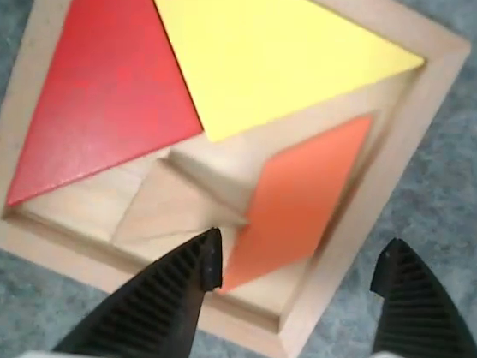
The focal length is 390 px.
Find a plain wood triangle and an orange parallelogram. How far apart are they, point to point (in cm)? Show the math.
Plain wood triangle: at (170, 208), depth ≈ 13.2 cm
Orange parallelogram: at (303, 187), depth ≈ 13.3 cm
Offset across the image ≈ 4.6 cm
Depth offset = 13.3 - 13.2 = 0.1 cm
Distance = √(offset across the image² + depth offset²) = √(4.6² + 0.1²) = 4.6 cm
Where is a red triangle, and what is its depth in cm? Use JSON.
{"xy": [111, 101], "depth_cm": 12.4}
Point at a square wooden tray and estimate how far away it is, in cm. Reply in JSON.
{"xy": [444, 68], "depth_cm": 12.0}
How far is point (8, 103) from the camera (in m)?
0.12
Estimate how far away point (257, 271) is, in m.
0.14
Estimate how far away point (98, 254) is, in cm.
13.5
